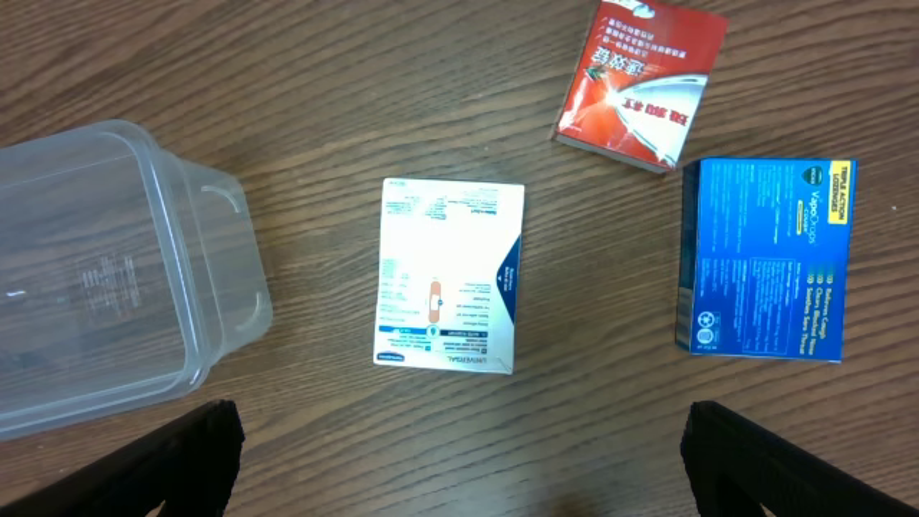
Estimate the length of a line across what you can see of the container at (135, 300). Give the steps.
Real span ≈ 13.5 cm
Edges: (77, 128), (144, 406)
Apparent span = √((144 − 77)² + (406 − 128)²) = 286 px
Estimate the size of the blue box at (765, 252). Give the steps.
Real span ≈ 11.1 cm
Edges: (760, 357), (771, 159)
Apparent span = √((771 − 760)² + (357 − 159)²) = 198 px
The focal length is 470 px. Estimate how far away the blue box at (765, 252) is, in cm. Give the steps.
Distance = focal length × real span / apparent span = 470 × 11.1 / 198 = 26.3 cm
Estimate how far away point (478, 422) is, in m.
0.304
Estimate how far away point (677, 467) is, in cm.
29.4
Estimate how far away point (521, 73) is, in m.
0.292
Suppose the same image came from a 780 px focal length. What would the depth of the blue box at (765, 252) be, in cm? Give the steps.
Distance = focal length × real span / apparent span = 780 × 11.1 / 198 = 43.7 cm
